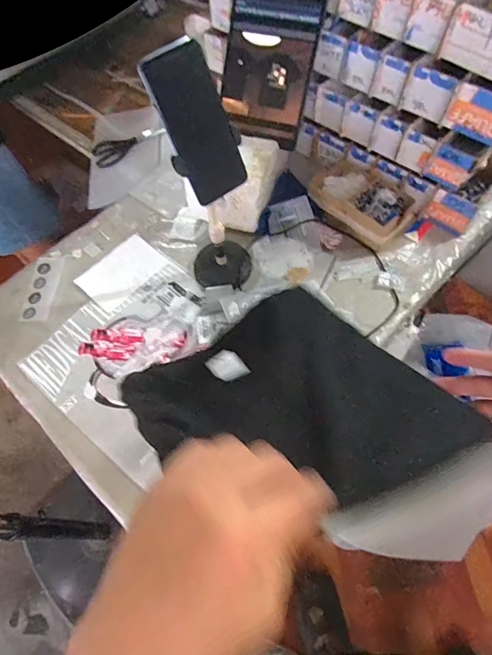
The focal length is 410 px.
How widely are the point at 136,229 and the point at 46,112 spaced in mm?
544

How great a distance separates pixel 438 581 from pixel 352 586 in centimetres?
24.9

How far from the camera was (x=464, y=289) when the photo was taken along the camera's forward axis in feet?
5.355

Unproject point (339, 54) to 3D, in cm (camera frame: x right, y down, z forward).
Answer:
(16.6, -48.4, 72.7)

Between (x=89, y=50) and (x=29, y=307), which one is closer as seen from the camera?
(x=29, y=307)

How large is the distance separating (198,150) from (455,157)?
45.8 centimetres

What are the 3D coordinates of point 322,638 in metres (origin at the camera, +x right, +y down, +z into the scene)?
(0.202, 0.825, 1.088)

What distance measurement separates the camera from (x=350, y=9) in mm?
696

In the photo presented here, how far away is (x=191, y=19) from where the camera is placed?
3.622ft

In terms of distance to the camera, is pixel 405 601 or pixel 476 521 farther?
pixel 405 601

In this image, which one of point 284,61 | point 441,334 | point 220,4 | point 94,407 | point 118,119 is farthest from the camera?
point 118,119

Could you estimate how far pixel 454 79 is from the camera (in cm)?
62.8

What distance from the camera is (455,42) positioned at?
24.44 inches

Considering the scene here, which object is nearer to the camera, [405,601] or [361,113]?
[361,113]

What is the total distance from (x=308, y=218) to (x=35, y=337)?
545mm

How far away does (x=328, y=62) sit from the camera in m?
0.756

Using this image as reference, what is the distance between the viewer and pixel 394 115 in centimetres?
72.3

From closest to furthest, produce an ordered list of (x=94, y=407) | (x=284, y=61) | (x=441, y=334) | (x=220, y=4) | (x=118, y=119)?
(x=94, y=407) → (x=284, y=61) → (x=220, y=4) → (x=441, y=334) → (x=118, y=119)

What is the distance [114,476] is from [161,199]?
1.823ft

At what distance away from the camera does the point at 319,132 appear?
0.846 m

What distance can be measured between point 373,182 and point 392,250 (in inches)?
5.77

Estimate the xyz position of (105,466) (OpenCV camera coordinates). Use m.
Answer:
(-0.210, 0.208, 0.612)

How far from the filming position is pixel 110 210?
862 mm
